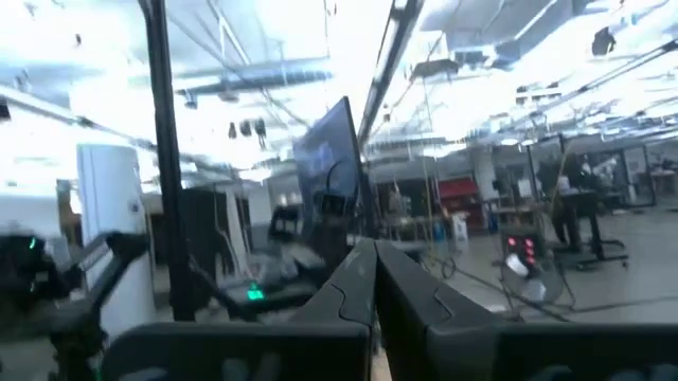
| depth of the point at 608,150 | 4.32 m |
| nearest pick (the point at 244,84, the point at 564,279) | the point at 564,279 |
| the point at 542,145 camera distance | 4.36 m |
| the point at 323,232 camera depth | 0.55 m |
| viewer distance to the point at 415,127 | 4.54 m |
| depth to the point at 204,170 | 4.36 m |
